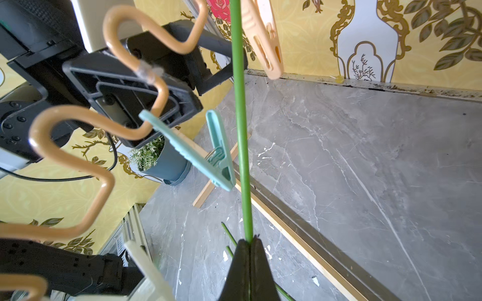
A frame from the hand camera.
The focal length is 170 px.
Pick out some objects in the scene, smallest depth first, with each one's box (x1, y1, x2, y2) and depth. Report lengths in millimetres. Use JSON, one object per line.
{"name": "wooden stick", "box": [236, 179, 368, 301], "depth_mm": 251}
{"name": "wooden stick", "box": [193, 133, 251, 208], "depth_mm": 519}
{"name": "potted plant", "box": [130, 135, 191, 185], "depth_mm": 542}

